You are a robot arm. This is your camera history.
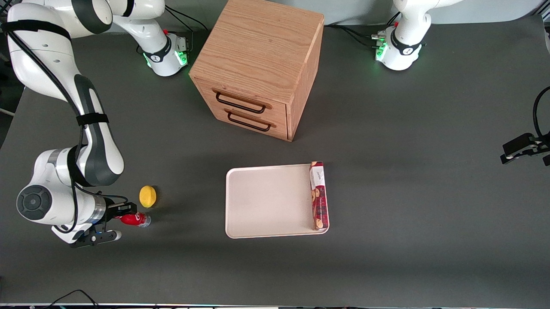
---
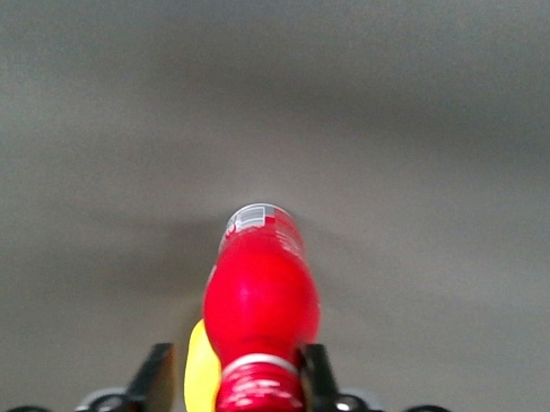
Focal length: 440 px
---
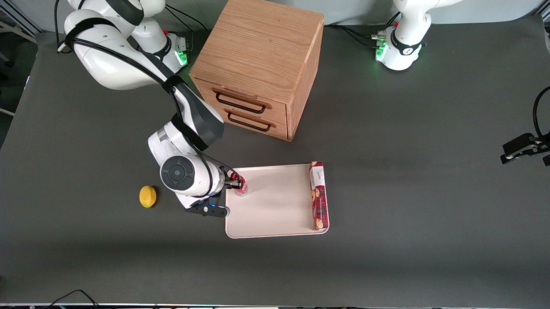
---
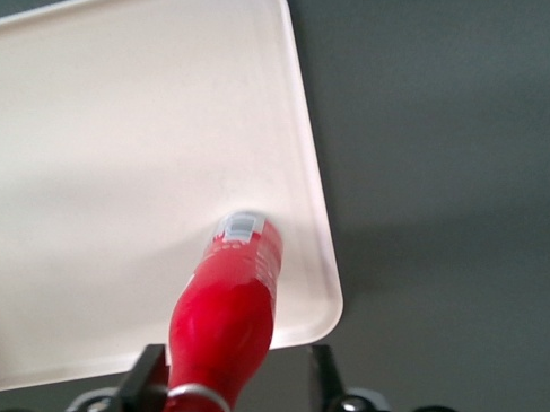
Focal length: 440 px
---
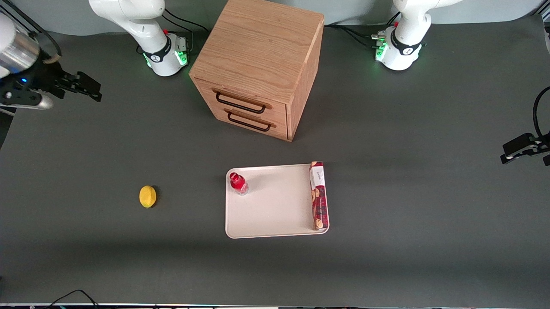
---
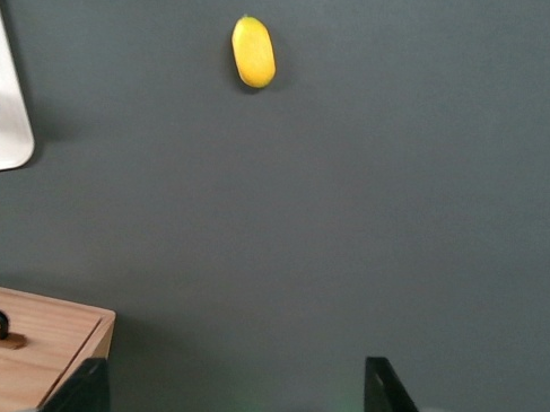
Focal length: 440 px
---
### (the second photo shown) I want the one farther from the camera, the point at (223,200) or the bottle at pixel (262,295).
The point at (223,200).

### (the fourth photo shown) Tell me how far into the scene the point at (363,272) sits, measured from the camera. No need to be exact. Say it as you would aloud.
Thirty-two centimetres.

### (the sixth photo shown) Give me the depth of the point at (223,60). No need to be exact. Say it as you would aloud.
Fifty-seven centimetres.

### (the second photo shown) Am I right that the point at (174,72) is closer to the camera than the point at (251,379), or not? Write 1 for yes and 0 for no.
0

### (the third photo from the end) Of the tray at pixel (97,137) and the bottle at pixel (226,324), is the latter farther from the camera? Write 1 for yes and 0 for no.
0

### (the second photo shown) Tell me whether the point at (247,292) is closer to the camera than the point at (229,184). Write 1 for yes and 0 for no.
1

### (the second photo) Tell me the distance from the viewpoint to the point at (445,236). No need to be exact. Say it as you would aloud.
Thirty centimetres.

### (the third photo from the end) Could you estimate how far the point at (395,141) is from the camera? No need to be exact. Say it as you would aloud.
Thirty centimetres.

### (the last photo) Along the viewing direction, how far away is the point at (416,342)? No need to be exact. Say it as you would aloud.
Sixty-eight centimetres.

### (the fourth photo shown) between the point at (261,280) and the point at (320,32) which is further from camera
The point at (320,32).

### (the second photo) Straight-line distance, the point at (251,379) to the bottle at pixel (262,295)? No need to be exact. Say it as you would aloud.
Four centimetres.

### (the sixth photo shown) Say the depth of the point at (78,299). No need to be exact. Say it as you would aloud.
Sixty-one centimetres.

